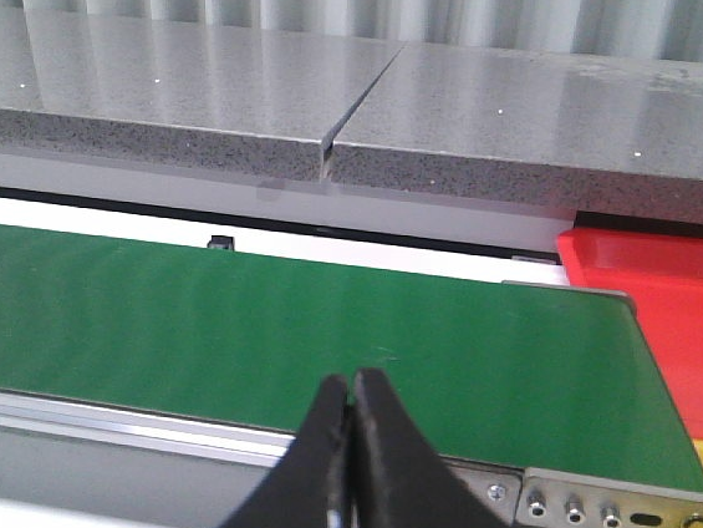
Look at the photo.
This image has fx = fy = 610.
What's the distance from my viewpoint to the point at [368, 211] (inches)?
About 22.3 in

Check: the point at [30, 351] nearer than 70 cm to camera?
Yes

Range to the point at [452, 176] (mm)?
About 521 mm

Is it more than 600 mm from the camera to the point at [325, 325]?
No

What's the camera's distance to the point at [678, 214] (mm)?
About 501 mm

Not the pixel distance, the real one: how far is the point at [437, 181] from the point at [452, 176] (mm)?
About 13 mm

